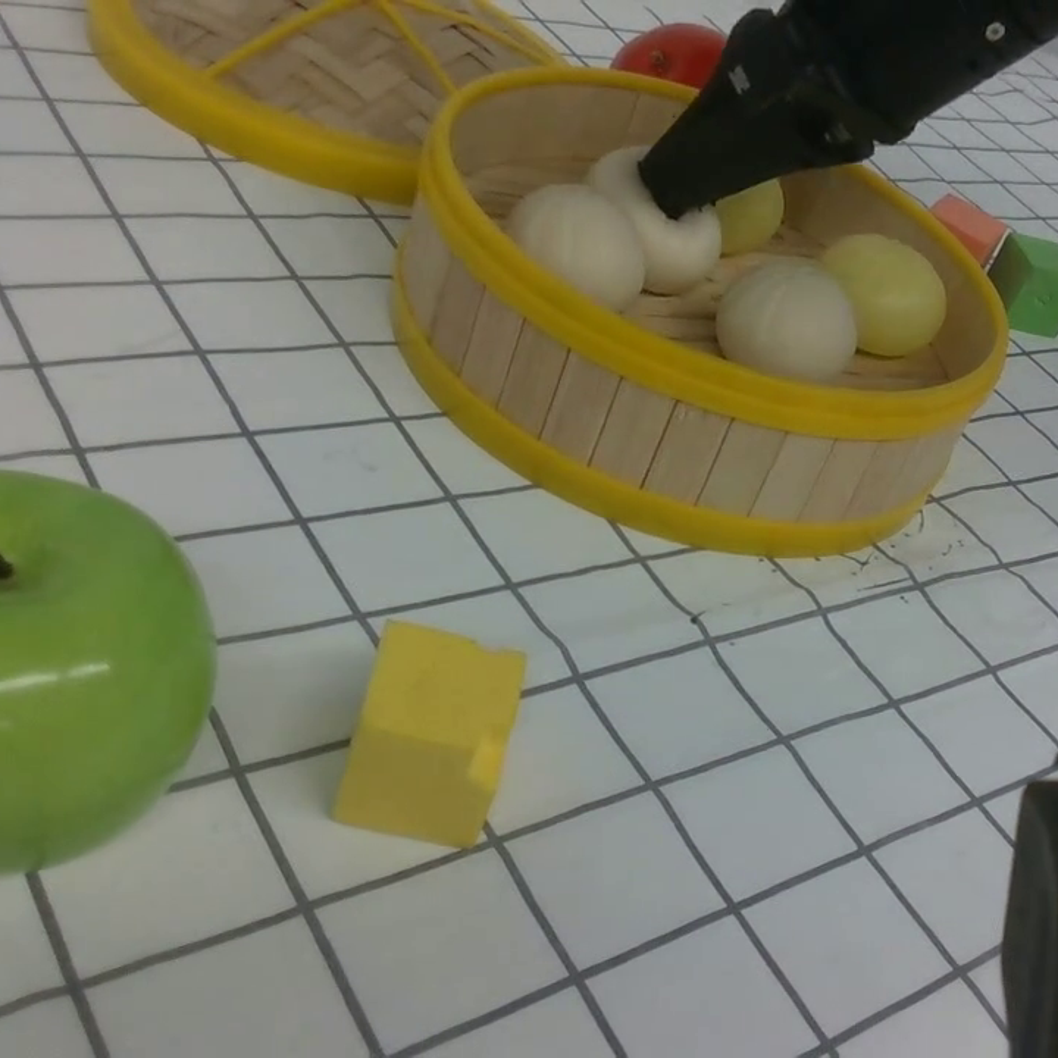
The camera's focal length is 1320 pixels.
In a photo editor, should I drag the red fruit at pixel 675,53 right or left to bring it horizontally closer to the green cube at pixel 1041,281?
[A] right
[B] left
[A] right

If the red fruit at pixel 675,53 and the green cube at pixel 1041,281 got mixed up and traded places, where would the green cube at pixel 1041,281 sit relative to the red fruit at pixel 675,53 afterward, left or right?
[A] left
[B] right
[A] left

If the red fruit at pixel 675,53 and the yellow cube at pixel 420,781 swapped places, would the red fruit at pixel 675,53 end up farther from the camera than it is now?
[A] no
[B] yes
[A] no

